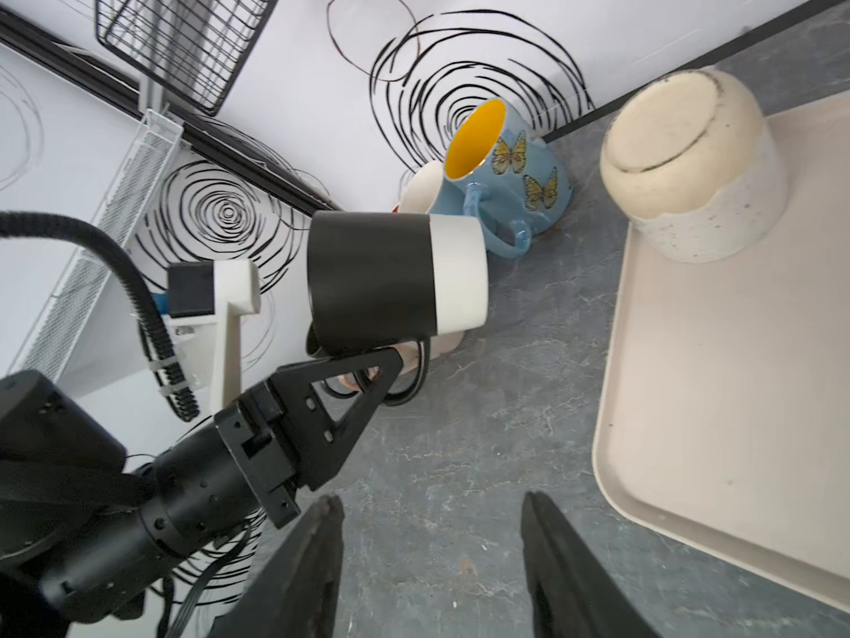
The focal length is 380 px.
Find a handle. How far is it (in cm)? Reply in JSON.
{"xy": [479, 193], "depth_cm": 35.2}
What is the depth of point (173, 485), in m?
0.201
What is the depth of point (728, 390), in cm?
23.6
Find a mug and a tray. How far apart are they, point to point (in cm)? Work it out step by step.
Mug: pixel (506, 170), depth ≈ 34.8 cm
Tray: pixel (794, 428), depth ≈ 20.8 cm
Difference across the image ≈ 21.8 cm
Depth difference = 34.8 − 20.8 = 14.0 cm
Total distance = √(difference across the image² + depth difference²) = √(21.8² + 14.0²) = 25.9 cm
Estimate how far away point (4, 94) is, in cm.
57.2
